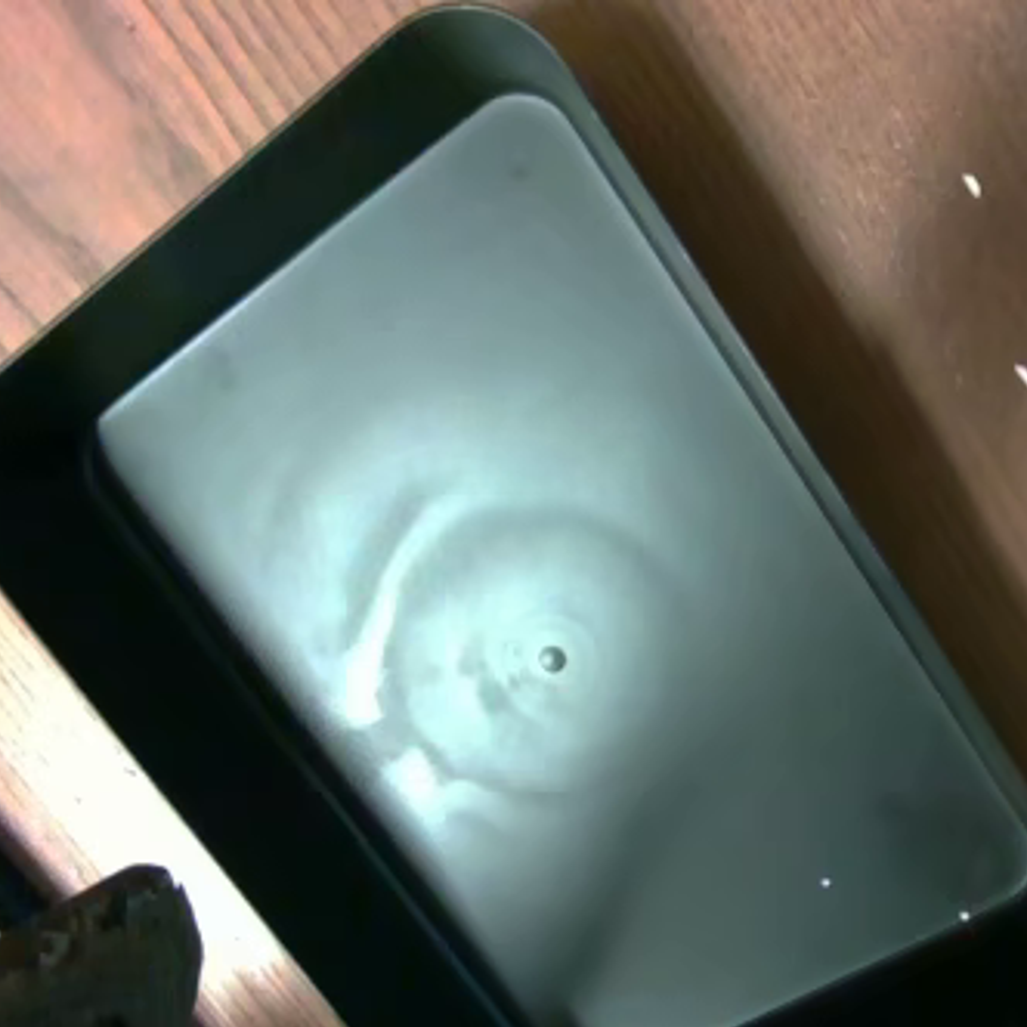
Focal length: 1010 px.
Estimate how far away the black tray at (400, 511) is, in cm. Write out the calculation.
True size ≈ 18.7 cm
Edge pixels: (217, 856), (822, 469)
Apparent size = √((822 − 217)² + (856 − 469)²) = 718 px
Distance = focal length × true size ÷ apparent size = 1010 × 18.7 ÷ 718 = 26.3 cm
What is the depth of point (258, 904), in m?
0.264
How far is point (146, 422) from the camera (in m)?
0.275
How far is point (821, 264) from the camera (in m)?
0.242
